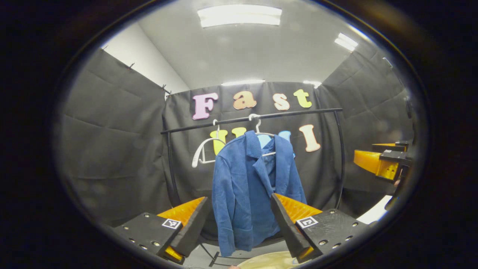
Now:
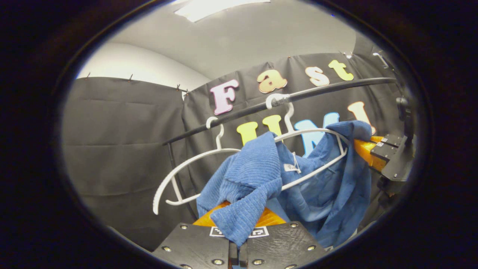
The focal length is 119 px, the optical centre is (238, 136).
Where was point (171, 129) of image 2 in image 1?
[151, 124]
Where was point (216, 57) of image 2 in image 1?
[201, 66]
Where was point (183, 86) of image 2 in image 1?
[168, 88]
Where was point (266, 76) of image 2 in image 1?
[241, 95]
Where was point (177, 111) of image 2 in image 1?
[159, 109]
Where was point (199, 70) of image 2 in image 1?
[183, 76]
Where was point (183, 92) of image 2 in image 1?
[166, 92]
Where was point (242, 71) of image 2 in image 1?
[223, 87]
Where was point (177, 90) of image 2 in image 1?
[162, 90]
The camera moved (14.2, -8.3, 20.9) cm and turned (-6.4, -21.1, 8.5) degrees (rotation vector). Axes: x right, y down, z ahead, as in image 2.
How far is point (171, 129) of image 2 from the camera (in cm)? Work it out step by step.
Same point in image 1: (151, 124)
Lens distortion: too large to triangulate
Depth ≈ 94.8 cm
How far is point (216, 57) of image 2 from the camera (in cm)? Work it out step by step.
Same point in image 1: (201, 66)
Lens distortion: too large to triangulate
Depth ≈ 191.8 cm
